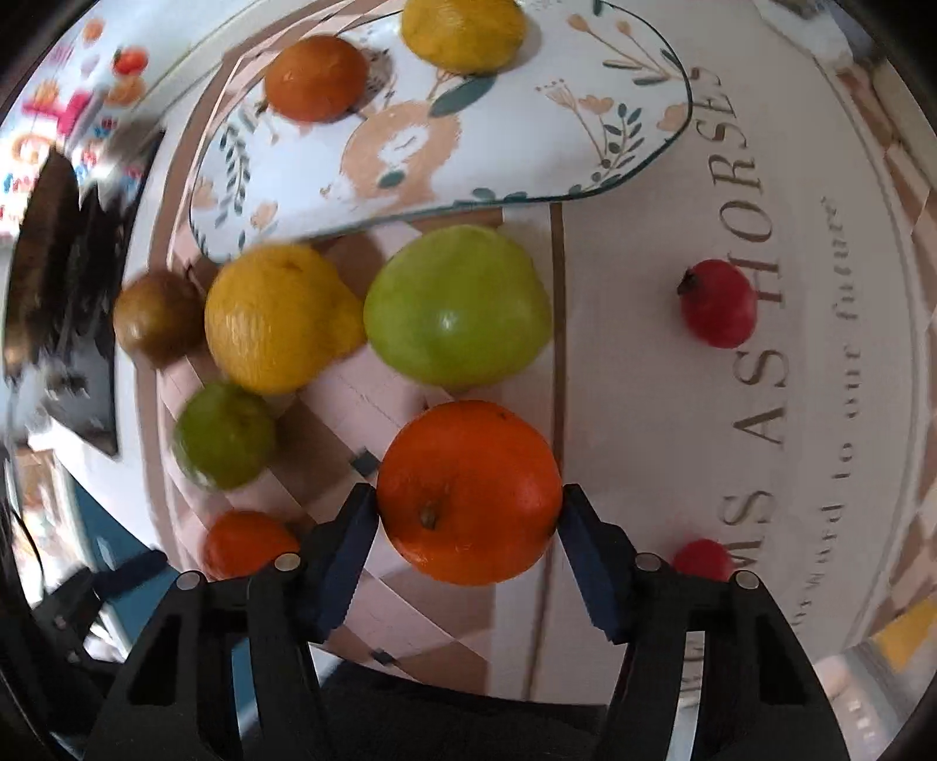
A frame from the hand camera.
Looking at the image, the lemon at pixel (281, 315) is positioned relative to the flowered plate at pixel (454, 122) in this vertical direction: down.
For the lemon to get to the green apple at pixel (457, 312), it must be dragged across the image to the right.
Left/right direction to push the lemon to the flowered plate at pixel (454, 122): right.
In image terms, the vertical direction the flowered plate at pixel (454, 122) must move to reach the green apple is down.
